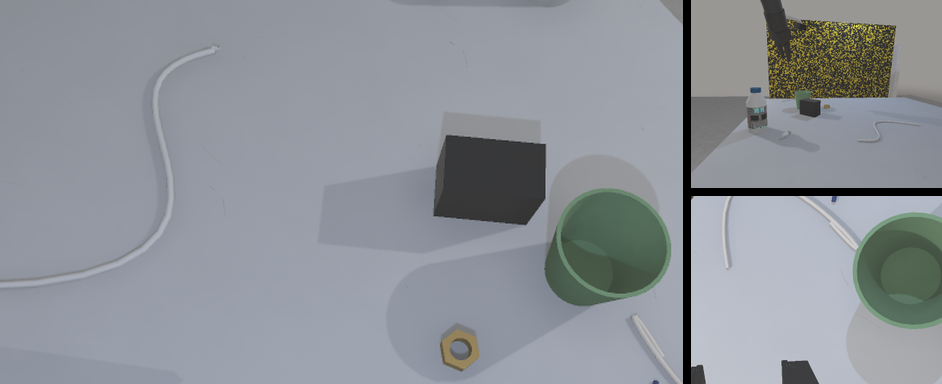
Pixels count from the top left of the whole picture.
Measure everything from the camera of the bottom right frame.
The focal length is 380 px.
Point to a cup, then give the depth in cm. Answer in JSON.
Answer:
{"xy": [914, 270], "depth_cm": 33.4}

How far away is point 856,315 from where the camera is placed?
349 mm

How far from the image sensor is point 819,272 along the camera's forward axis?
357mm

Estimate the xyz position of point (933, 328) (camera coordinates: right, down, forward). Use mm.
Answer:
(99, 33, 334)

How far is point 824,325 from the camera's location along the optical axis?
355mm

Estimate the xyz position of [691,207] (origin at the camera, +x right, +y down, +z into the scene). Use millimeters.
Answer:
(-133, -88, 388)

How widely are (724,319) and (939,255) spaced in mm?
211

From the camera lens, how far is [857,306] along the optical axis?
34.9 cm

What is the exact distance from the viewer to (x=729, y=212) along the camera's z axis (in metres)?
0.38

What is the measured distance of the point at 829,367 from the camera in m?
0.35

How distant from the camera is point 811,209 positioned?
1.178 ft

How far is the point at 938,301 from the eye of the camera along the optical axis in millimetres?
298
